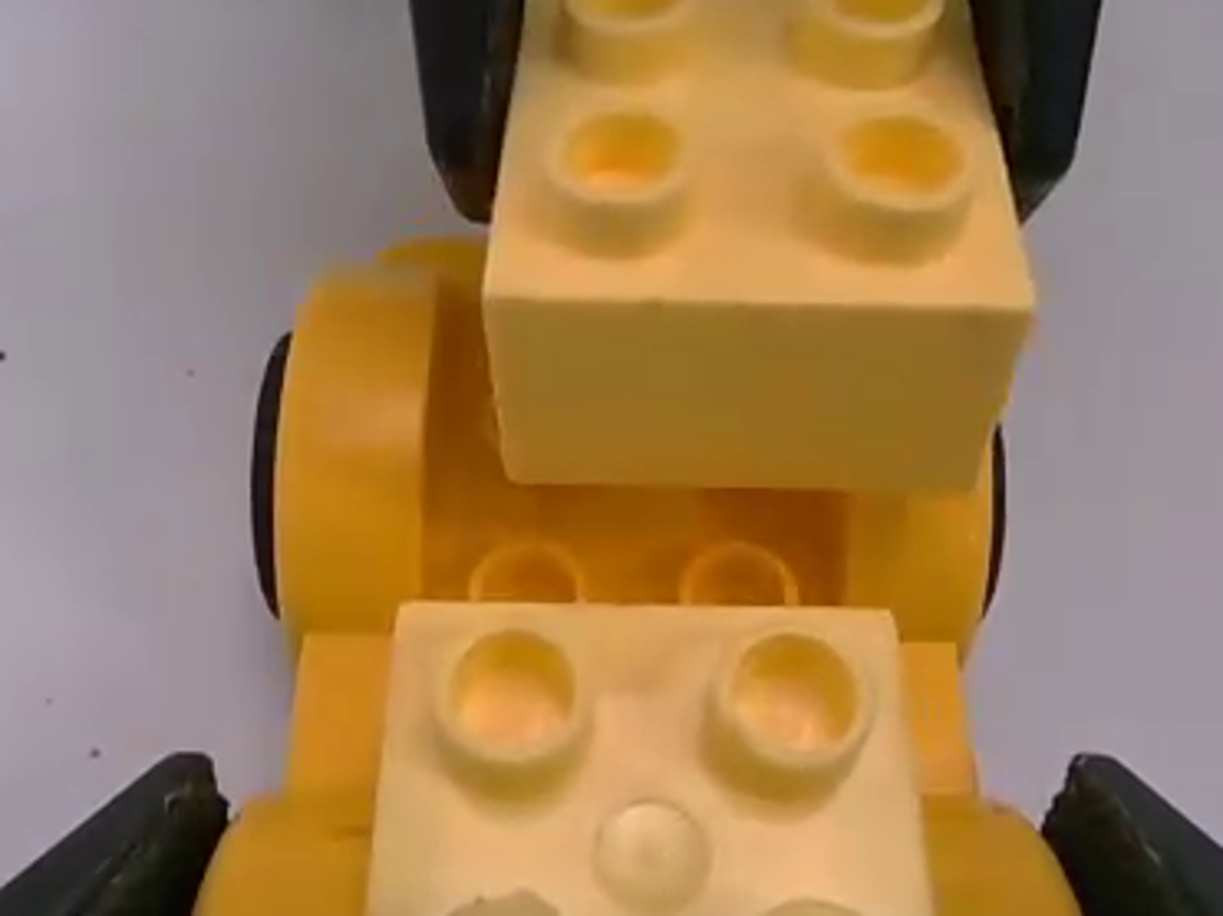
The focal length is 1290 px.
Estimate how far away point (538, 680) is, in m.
0.079
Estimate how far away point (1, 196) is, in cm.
14.9
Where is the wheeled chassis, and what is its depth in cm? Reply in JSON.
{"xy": [621, 535], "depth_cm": 10.6}
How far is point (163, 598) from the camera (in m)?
0.121
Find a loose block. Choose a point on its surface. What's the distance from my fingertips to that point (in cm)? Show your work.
Where the fingertips would meet: pixel (621, 835), depth ≈ 9.5 cm
Loose block: pixel (756, 245), depth ≈ 7.9 cm
Forward = object depth − fingertip depth = 7.9 − 9.5 = -1.6 cm
Right of the fingertips ≈ 0.8 cm
Down from the fingertips ≈ -4.2 cm
Straight-line distance = √(forward² + right² + down²) = √((-1.6)² + 0.8² + (-4.2)²) = 4.6 cm
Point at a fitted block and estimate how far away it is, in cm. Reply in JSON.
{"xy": [657, 868], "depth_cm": 7.2}
